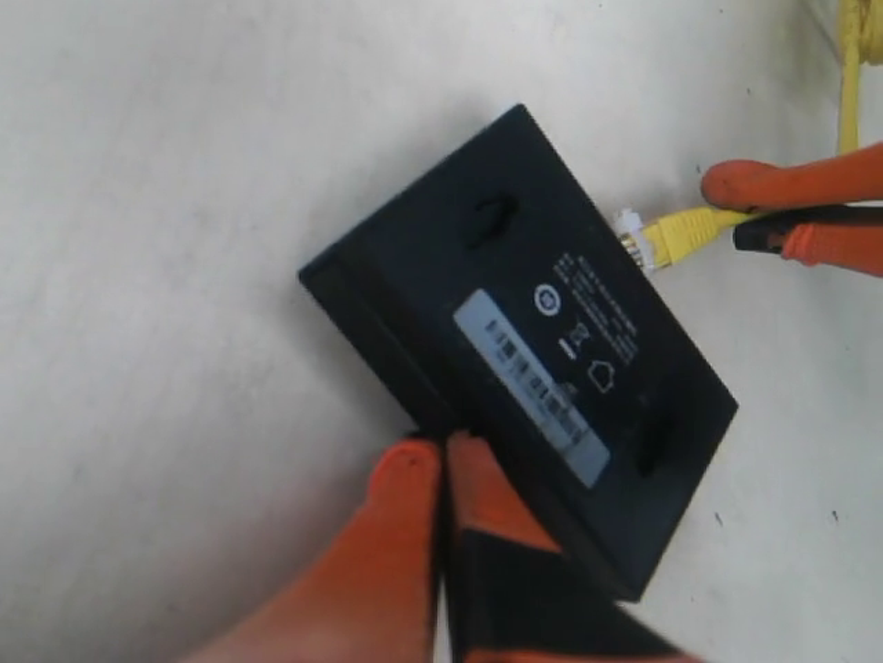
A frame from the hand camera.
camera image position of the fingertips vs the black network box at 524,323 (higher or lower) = Lower.
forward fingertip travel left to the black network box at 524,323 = 0.3 inches.
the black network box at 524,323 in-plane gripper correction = Right 0.5 inches and up 1.1 inches.
